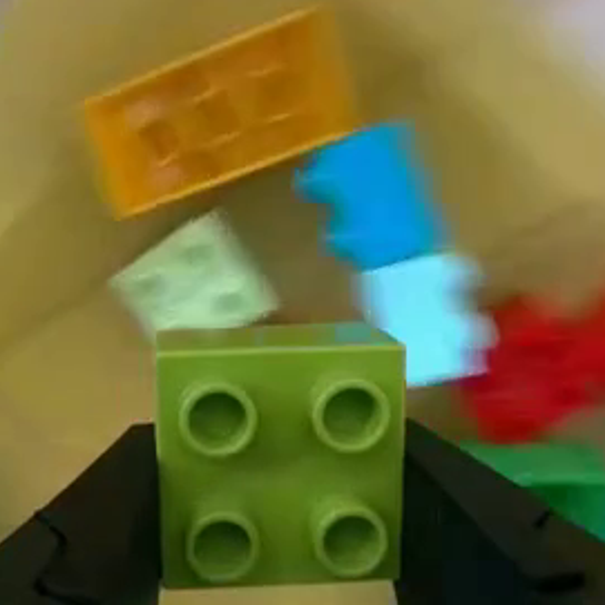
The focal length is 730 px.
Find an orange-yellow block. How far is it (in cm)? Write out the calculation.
Position in the image: (219, 108)
Opposite edges: (195, 52), (245, 176)
Size in the image = √((245 - 195)² + (176 - 52)²) = 134 px
Real size ≈ 3.2 cm
Depth = focal length · real size / size in the image = 730 · 3.2 / 134 = 17.4 cm
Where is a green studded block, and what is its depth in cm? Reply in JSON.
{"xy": [275, 485], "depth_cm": 8.6}
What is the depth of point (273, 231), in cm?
21.3
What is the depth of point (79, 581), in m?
0.062
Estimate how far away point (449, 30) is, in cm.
19.1
